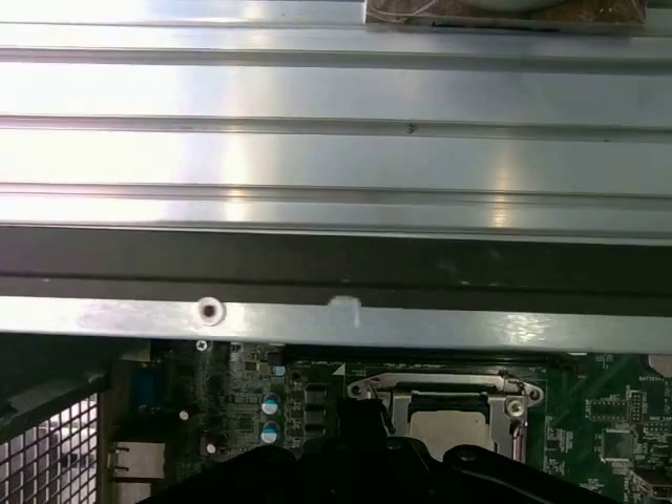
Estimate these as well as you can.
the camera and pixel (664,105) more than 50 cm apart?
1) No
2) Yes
1
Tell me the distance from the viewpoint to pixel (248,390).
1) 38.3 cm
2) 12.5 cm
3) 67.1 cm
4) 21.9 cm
4
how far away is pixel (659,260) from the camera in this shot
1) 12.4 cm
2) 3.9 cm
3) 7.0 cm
3
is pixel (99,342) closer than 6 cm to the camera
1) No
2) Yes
1
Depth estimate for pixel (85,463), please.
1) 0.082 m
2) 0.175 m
2
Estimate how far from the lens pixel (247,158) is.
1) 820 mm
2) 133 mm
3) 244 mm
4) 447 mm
3
